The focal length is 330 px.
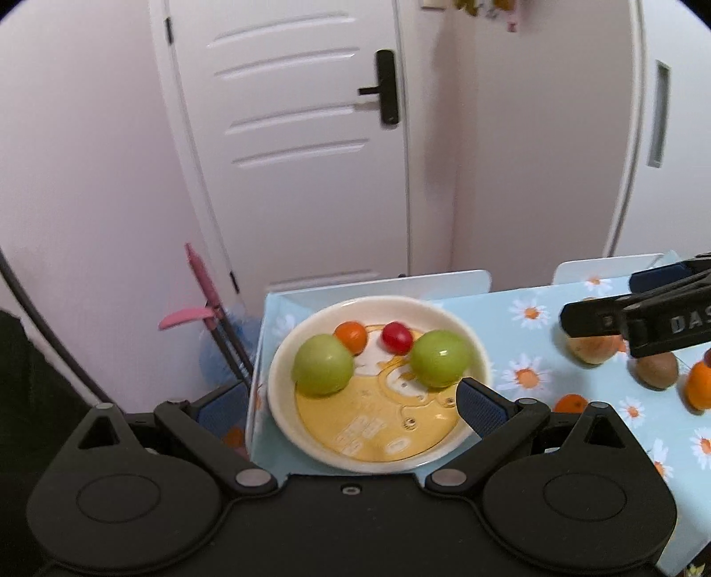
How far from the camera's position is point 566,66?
401 millimetres

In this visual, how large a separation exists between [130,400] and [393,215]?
3.565 ft

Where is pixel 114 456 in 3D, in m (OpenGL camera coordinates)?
(-0.055, -0.035, -0.057)

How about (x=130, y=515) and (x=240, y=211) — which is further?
(x=240, y=211)

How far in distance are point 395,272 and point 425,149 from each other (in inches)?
21.60

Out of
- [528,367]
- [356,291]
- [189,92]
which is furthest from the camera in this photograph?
[189,92]

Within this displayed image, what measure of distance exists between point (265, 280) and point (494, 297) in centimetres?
114.7

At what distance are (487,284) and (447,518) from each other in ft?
1.25

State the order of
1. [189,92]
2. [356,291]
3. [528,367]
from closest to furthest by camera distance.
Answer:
[528,367], [356,291], [189,92]

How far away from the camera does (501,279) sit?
94.9 centimetres

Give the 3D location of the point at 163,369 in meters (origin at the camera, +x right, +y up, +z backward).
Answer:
(-0.550, -0.184, -0.847)

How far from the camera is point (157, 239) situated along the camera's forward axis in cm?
87.8

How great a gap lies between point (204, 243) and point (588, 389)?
1.31 meters

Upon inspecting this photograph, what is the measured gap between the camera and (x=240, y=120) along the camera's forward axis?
0.97 metres

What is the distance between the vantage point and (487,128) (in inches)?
32.12

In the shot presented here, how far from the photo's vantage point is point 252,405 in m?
0.26

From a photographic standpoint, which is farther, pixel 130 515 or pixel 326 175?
pixel 326 175

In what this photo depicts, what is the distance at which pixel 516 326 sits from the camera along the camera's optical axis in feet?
1.16

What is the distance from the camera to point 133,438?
0.07m

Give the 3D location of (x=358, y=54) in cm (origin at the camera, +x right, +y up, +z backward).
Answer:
(1.9, 82.6, -85.9)

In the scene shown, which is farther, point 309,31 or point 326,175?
point 326,175

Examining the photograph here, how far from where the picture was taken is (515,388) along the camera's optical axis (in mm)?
293

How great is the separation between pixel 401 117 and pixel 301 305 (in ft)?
3.06
